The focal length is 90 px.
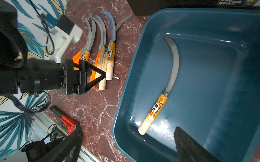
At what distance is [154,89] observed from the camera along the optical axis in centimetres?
27.8

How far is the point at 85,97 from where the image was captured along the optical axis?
1.311 feet

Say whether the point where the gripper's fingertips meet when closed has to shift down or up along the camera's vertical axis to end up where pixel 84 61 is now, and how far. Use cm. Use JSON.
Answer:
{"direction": "up", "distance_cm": 8.6}

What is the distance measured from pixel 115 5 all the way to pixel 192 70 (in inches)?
13.95

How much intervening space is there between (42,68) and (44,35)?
0.515 metres

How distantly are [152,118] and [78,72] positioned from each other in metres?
0.217

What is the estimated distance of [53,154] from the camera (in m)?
0.061

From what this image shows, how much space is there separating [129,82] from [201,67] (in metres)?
0.191

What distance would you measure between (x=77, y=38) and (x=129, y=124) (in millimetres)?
268

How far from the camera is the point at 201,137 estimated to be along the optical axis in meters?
0.227

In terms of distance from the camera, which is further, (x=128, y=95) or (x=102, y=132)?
(x=102, y=132)

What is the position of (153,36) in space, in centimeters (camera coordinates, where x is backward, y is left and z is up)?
(-27.6, -7.8, 12.3)

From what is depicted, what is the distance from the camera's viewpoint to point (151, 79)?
283mm

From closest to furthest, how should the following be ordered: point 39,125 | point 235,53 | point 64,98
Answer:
1. point 235,53
2. point 64,98
3. point 39,125

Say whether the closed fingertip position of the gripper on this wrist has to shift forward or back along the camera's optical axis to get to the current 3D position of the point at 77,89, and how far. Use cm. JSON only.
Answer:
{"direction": "forward", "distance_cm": 9.5}

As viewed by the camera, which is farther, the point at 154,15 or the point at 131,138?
the point at 131,138

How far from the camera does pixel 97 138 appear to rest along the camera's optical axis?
36.1 centimetres

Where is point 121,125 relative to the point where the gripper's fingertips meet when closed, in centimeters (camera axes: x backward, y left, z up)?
(-18.3, 1.8, -8.0)

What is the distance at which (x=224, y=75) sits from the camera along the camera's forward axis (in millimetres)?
217

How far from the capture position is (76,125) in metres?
0.388

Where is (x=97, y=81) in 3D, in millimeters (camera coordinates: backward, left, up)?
(-235, 77, -5)

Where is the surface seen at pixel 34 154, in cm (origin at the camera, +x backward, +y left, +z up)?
(-30.8, 31.6, -23.8)

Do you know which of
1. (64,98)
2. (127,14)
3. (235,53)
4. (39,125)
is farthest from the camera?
(39,125)

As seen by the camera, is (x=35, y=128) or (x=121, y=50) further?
(x=35, y=128)

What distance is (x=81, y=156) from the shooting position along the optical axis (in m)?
0.387

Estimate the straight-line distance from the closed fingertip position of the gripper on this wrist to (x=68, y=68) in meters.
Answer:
0.153

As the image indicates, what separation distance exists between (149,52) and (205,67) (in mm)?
150
